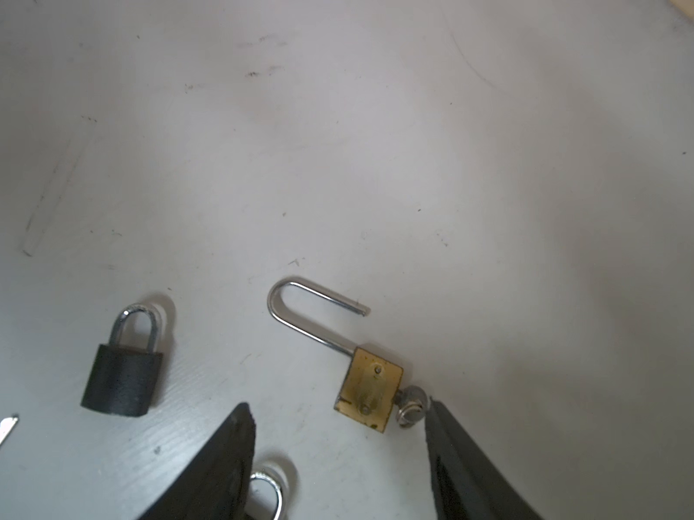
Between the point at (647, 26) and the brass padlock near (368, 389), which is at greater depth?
the point at (647, 26)
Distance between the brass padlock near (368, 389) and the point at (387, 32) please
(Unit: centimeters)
around 22.1 cm
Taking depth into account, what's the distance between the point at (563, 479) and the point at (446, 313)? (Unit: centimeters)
around 8.9 cm
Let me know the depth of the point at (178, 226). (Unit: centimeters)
around 17.3 cm
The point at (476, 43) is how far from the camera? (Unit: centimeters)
around 20.3 cm
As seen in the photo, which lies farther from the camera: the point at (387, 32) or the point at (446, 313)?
the point at (387, 32)
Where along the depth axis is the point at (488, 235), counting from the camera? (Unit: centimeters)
around 17.2 cm
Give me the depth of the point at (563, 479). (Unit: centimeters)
around 14.5 cm
